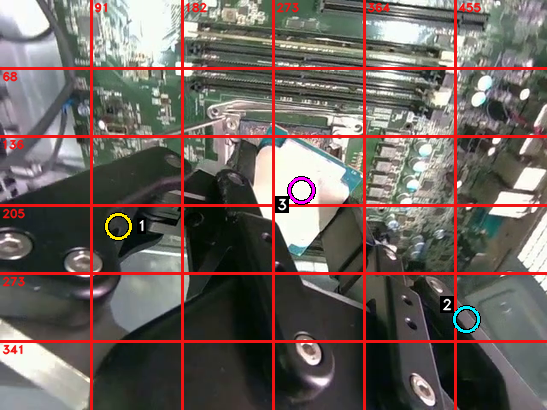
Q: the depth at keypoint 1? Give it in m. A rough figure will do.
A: 0.08 metres
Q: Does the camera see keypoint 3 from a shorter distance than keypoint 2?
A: no
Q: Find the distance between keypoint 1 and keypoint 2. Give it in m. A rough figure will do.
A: 0.10 metres
